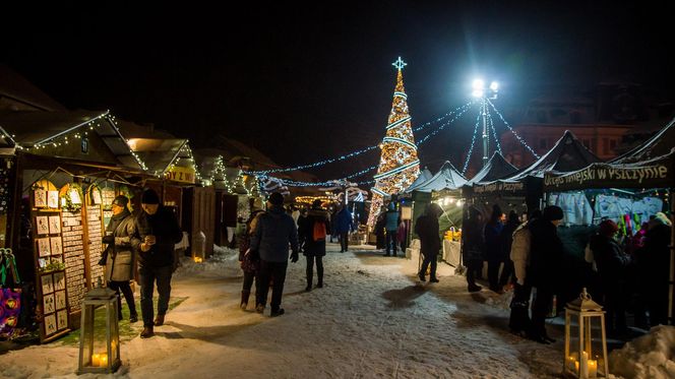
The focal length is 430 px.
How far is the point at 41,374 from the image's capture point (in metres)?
4.51

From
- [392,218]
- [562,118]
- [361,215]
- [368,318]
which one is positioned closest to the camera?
[368,318]

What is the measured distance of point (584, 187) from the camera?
273 inches

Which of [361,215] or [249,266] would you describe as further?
[361,215]

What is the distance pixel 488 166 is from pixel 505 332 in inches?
319

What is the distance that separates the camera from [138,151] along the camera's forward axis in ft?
38.8

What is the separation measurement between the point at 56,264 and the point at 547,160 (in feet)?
33.2

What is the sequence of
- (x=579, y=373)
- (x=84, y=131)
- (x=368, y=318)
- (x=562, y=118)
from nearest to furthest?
(x=579, y=373), (x=368, y=318), (x=84, y=131), (x=562, y=118)

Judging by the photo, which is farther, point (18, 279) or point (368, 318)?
point (368, 318)

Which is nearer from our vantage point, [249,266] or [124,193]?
[249,266]

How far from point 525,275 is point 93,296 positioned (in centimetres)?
550

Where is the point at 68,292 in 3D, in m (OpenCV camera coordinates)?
(-4.07, 1.55, 6.44)

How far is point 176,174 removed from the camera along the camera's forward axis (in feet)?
42.1

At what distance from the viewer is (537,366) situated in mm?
4973

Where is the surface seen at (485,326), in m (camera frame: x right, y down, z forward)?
(2.33, 2.16, 6.71)

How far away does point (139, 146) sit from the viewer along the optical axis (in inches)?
477

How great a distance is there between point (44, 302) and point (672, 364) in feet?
24.1

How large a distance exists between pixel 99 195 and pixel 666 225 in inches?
382

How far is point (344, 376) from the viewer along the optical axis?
181 inches

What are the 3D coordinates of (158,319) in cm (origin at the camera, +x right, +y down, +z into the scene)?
(-270, 196, 640)

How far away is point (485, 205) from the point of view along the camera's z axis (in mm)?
13031

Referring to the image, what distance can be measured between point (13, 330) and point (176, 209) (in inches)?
305

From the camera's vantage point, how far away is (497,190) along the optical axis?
397 inches
